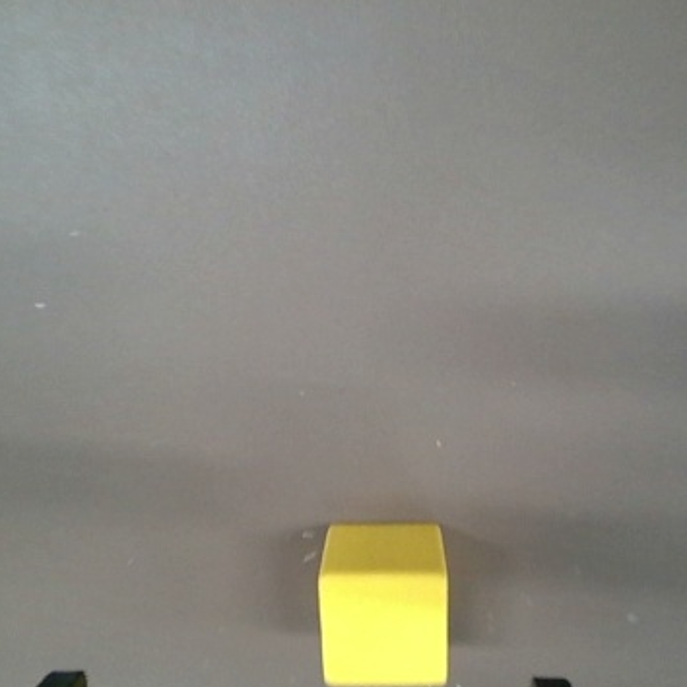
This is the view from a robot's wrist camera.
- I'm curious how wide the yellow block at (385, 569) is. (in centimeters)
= 4.9
